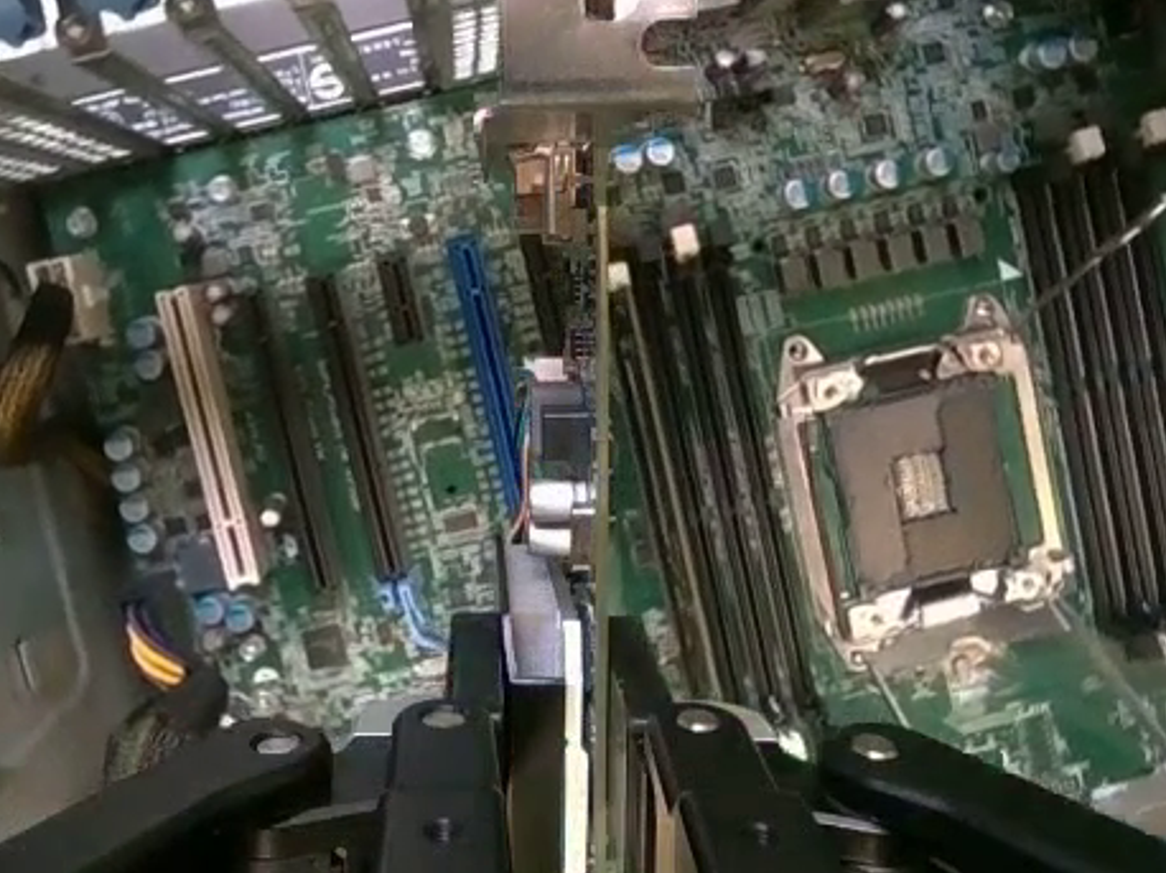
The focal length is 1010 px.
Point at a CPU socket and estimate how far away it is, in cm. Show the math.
Pixel: (925, 464)
Endpoints: (892, 352), (951, 623)
Size in the image = √((951 - 892)² + (623 - 352)²) = 277 px
Real size ≈ 8.0 cm
Depth = focal length × real size / size in the image = 1010 × 8.0 / 277 = 29.2 cm
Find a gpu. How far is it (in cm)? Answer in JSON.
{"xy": [594, 482], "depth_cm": 14.6}
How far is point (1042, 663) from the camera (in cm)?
29.6
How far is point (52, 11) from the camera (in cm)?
17.4
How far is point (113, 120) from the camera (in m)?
0.234
